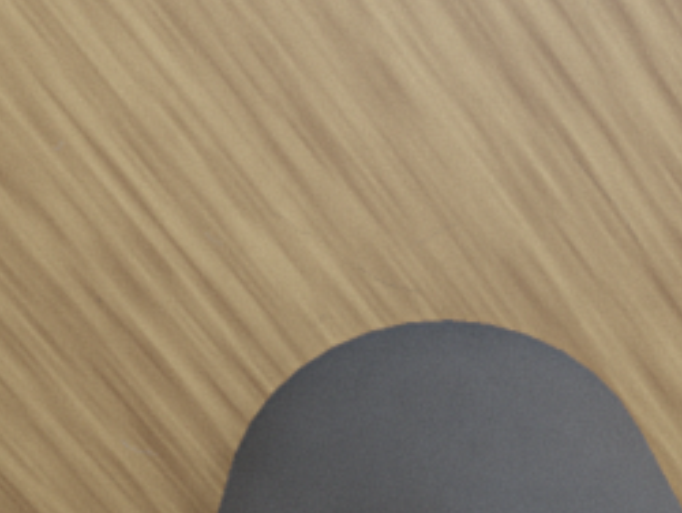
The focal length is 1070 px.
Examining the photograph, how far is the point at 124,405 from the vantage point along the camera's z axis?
188mm

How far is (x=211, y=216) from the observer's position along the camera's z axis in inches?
6.99

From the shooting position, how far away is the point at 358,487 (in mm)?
130

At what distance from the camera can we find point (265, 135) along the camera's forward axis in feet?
0.569

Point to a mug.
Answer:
(465,467)

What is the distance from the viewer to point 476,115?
0.171 metres

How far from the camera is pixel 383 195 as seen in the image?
176mm

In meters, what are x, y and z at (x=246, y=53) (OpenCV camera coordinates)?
(-0.015, -0.032, 0.170)

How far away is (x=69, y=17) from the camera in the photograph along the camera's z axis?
16.9 cm

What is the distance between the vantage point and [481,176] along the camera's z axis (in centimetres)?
17.4
